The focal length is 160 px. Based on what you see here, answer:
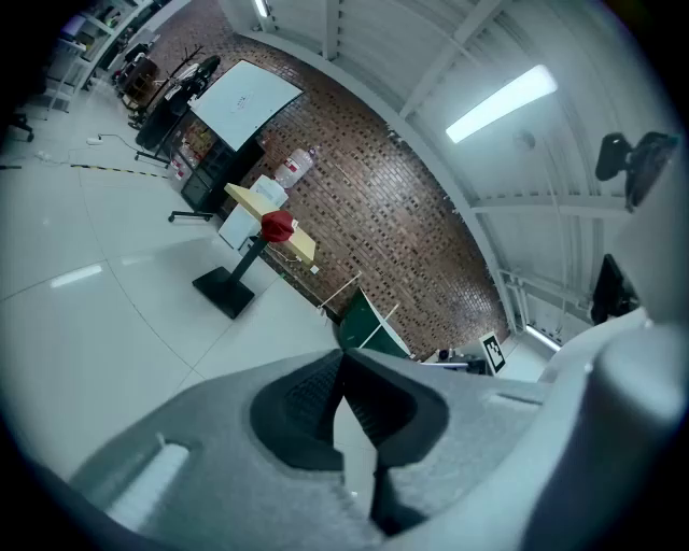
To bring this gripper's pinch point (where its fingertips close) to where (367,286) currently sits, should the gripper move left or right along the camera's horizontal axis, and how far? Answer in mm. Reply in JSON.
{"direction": "right", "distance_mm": 322}

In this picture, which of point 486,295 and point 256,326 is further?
point 486,295

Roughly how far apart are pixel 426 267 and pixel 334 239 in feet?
4.59

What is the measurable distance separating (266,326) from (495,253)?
11.932ft

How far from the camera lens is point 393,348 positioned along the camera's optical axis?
6.138 feet

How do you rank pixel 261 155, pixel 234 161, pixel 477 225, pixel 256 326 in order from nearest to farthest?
pixel 256 326
pixel 234 161
pixel 261 155
pixel 477 225

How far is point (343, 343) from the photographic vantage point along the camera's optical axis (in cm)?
188.9

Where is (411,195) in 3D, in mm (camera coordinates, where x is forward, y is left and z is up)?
(1954, -899, 1036)

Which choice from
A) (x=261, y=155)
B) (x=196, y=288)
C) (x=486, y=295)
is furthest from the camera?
(x=486, y=295)

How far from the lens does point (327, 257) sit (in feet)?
6.88

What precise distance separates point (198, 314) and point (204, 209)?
1.47 m

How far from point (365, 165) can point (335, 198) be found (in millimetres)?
578

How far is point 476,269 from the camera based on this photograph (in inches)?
92.22

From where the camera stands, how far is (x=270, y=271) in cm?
197.0

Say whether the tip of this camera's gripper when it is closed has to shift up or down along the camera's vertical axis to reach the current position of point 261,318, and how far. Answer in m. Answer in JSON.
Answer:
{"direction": "down", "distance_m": 0.325}

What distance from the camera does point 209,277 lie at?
3.411ft

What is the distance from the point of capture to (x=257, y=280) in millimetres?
1609

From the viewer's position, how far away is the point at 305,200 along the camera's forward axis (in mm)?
1881

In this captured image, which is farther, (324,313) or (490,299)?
(490,299)

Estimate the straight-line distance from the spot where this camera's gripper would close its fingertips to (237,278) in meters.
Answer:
1.30

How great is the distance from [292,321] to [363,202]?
161.5 centimetres

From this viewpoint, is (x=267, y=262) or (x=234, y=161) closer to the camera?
(x=234, y=161)

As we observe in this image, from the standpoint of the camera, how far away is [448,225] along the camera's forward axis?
6.884 feet

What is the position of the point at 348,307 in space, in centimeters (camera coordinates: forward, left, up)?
(214.3, -5.8, -45.5)

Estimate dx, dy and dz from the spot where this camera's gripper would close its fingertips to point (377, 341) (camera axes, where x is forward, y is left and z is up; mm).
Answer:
(1668, -377, -738)

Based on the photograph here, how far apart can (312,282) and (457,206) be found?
7.788 feet

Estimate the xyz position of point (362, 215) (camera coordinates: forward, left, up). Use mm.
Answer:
(1985, -231, 726)
